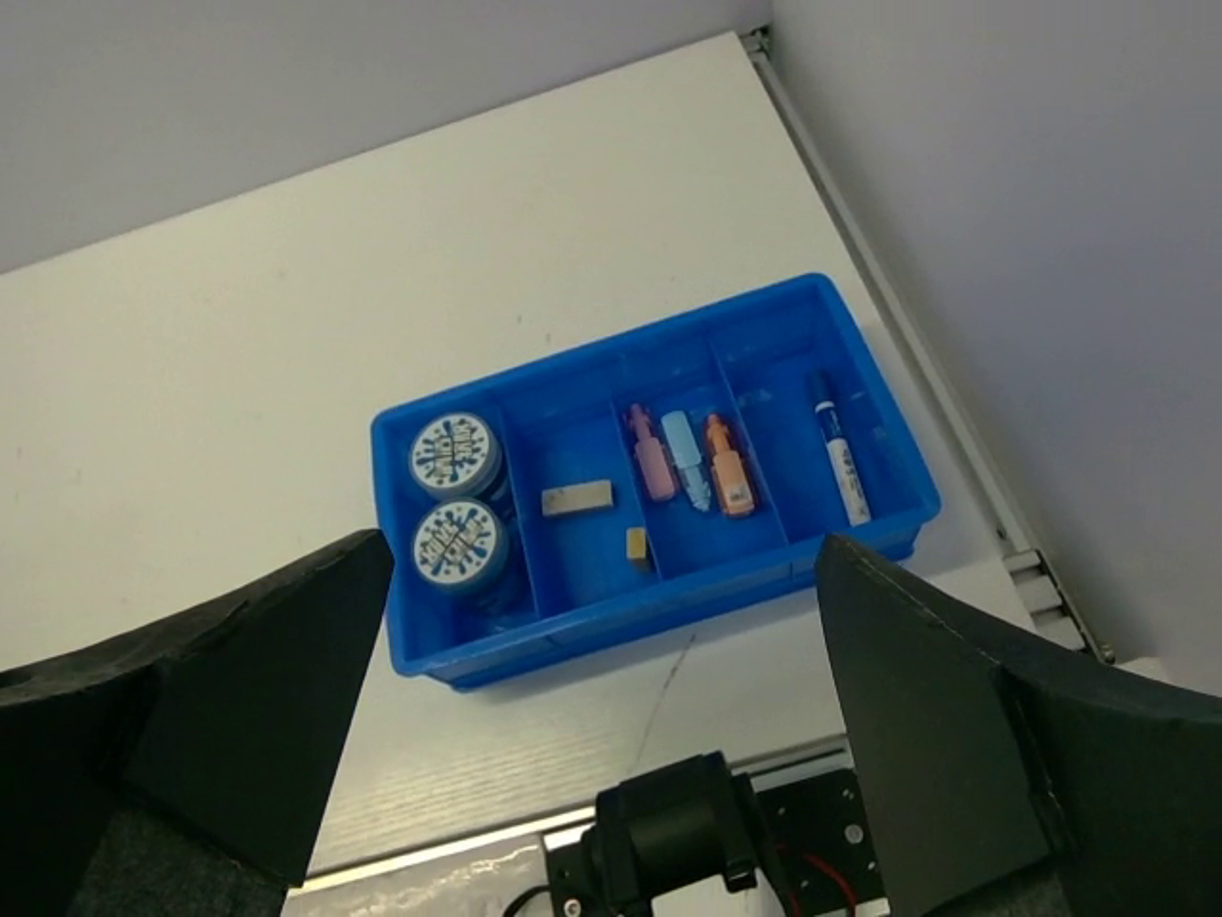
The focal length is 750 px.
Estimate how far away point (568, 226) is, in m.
0.71
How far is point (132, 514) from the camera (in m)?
0.65
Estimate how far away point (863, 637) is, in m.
0.12
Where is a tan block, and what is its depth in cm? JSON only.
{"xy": [634, 545], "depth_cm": 51.9}
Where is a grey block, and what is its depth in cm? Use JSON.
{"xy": [577, 499], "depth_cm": 56.3}
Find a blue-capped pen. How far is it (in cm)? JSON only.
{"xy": [835, 447], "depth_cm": 53.9}
